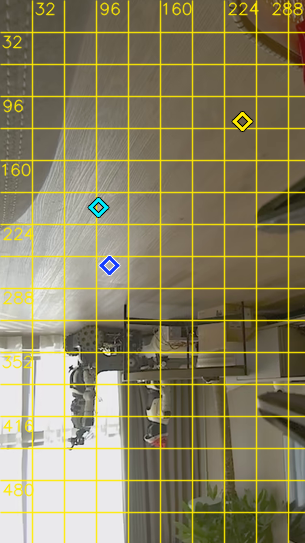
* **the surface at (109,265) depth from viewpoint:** 1.68 metres.
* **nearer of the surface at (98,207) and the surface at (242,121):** The surface at (242,121).
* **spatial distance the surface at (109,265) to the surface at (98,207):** 0.55 metres.
